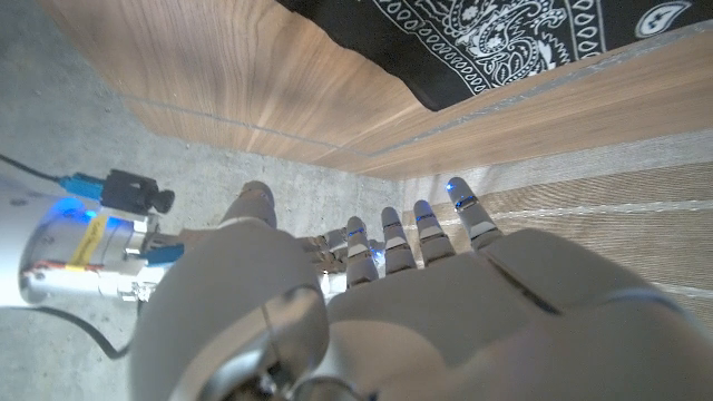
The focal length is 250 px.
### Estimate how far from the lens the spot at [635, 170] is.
401 mm

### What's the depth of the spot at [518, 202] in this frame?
566 mm

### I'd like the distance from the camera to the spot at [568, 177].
483 mm

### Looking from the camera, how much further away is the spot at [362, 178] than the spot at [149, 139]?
292 mm

